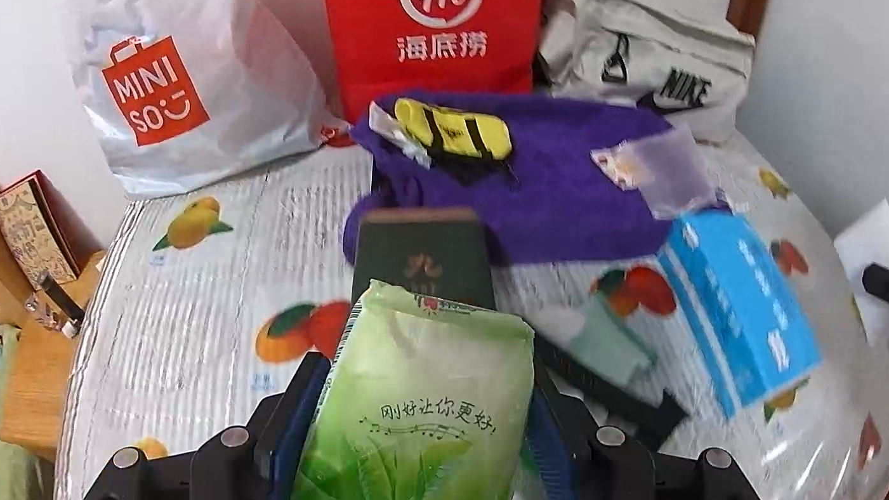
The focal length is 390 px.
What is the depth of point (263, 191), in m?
0.36
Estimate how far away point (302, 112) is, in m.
0.36
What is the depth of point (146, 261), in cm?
30.1
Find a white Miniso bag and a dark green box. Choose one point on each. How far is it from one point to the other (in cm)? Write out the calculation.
White Miniso bag: at (174, 30), depth ≈ 21.5 cm
Dark green box: at (422, 259), depth ≈ 22.0 cm
Gap across the image ≈ 25.8 cm
Depth gap = 22.0 − 21.5 = 0.5 cm
Distance = √(gap across the image² + depth gap²) = √(25.8² + 0.5²) = 25.8 cm
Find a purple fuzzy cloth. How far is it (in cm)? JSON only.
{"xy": [555, 176], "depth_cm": 36.0}
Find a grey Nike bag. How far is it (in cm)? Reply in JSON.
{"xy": [650, 75], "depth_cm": 36.7}
